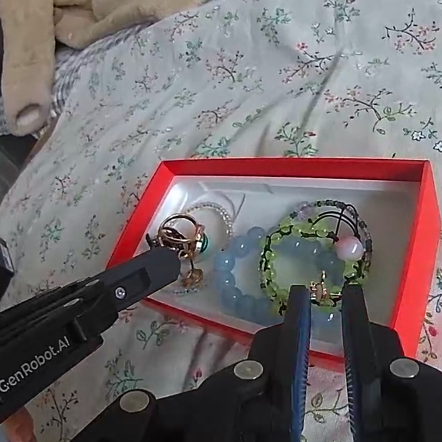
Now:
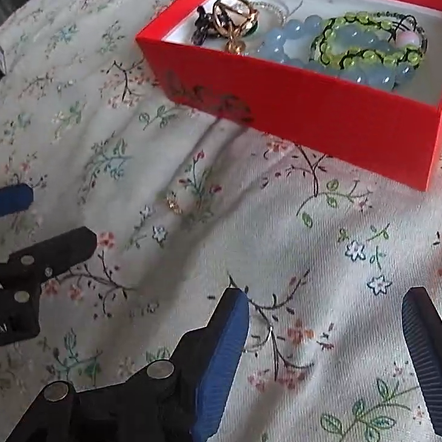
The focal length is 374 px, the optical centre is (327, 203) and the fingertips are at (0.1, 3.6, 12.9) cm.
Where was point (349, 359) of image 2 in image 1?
out of view
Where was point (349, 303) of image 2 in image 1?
out of view
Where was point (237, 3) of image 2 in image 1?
[183, 223]
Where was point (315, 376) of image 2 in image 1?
out of view
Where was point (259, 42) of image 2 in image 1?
[211, 265]
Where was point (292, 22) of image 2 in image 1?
[237, 238]
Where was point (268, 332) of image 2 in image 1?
out of view
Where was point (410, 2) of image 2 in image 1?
[350, 178]
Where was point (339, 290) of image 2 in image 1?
out of view
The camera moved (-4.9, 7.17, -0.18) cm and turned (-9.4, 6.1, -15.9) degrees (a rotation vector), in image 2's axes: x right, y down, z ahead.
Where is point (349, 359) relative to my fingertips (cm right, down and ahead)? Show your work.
In image 1: out of view, so can't triangulate
Estimated depth ≈ 14.4 cm
Right of the camera ≈ 0.9 cm
Down from the camera ≈ 6.4 cm
From the fingertips = (right, down, depth) - fingertips = (0.9, 6.4, 14.4) - (0.1, 3.6, 12.9) = (0.8, 2.8, 1.5) cm
Would closing now pinch that exact spot? no
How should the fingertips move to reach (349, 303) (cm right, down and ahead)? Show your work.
In image 1: out of view, so can't triangulate
Estimated depth ≈ 15.6 cm
Right of the camera = (x - centre x) * depth / focal length = (349 - 327) * 15.6 / 374 = 0.9 cm
Down from the camera = (y - centre y) * depth / focal length = (303 - 203) * 15.6 / 374 = 4.2 cm
From the fingertips = (right, down, depth) - fingertips = (0.9, 4.2, 15.6) - (0.1, 3.6, 12.9) = (0.8, 0.6, 2.7) cm
Would closing now pinch that exact spot? no
